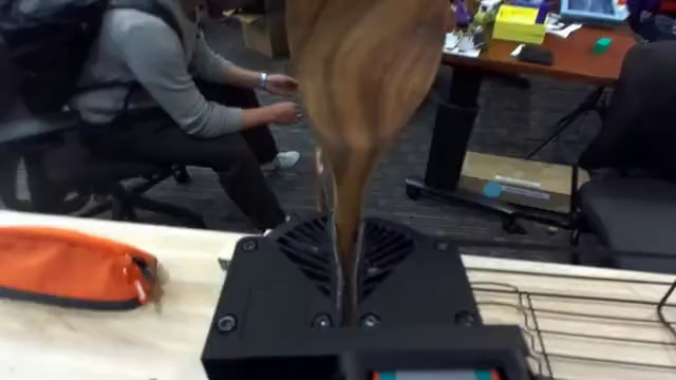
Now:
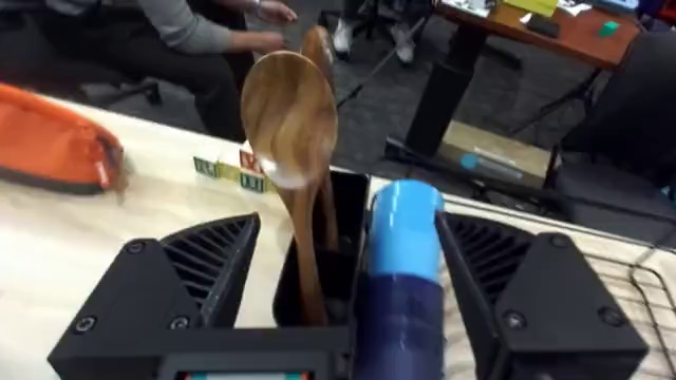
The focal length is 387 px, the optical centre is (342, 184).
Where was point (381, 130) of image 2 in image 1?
[400, 172]
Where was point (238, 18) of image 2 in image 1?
[248, 95]
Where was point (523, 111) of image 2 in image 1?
[539, 129]
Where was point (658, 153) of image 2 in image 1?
out of view
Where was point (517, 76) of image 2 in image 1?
[526, 95]
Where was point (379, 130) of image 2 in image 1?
[397, 172]
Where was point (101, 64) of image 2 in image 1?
[132, 162]
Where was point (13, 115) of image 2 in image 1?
[62, 251]
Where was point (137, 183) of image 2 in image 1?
[172, 290]
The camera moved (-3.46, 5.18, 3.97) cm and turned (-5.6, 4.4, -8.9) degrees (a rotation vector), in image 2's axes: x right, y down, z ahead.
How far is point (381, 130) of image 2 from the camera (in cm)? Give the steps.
Match in image 1: (400, 172)
Lens distortion: small
Corrected for the turn = (400, 172) rotated by (5.6, -4.4, 8.9) degrees = (374, 141)
Shift in y = 141 − 130 = 11 px
Pixels from centre = 141 − 184 = -43 px
Depth = (focal length × move down − pixels from centre × move ahead) / shift = (387 × 5.18 − (-43) × 3.97) / 11 = (2004.66 − (-170.71)) / 11 = 2175.37 / 11 = 197.8 cm
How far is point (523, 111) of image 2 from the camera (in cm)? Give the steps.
Match in image 1: (539, 129)
Lens distortion: small
Corrected for the turn = (539, 129) rotated by (5.6, -4.4, 8.9) degrees = (514, 121)
Shift in y = 121 − 111 = 10 px
Pixels from centre = 121 − 184 = -63 px
Depth = (focal length × move down − pixels from centre × move ahead) / shift = (387 × 5.18 − (-63) × 3.97) / 10 = (2004.66 − (-250.11)) / 10 = 2254.77 / 10 = 225.5 cm
